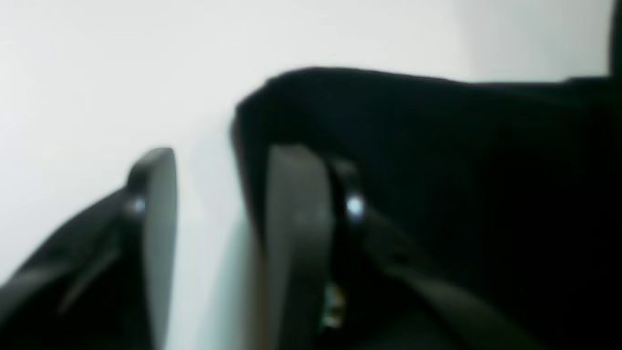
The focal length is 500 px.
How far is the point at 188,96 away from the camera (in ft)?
0.44

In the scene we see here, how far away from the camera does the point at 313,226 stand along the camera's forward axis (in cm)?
8.7

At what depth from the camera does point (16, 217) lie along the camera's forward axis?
99 millimetres

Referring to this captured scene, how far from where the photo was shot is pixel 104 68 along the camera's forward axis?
0.12m

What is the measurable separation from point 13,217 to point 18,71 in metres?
0.03

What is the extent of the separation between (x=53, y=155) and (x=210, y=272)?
0.157 ft

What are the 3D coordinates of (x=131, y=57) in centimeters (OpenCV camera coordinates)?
(-4.7, -3.1, 12.6)

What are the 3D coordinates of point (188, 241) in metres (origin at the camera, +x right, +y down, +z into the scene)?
(-0.031, 0.017, 0.123)

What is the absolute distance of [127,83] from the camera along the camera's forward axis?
4.86 inches

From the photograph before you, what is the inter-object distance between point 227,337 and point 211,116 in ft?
0.20

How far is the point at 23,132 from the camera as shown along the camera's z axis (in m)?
0.10

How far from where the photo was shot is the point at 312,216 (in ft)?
0.29

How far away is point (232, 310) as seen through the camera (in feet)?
0.41

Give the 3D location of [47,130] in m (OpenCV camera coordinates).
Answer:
(-0.061, -0.011, 0.108)

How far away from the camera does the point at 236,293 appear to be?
0.13 metres
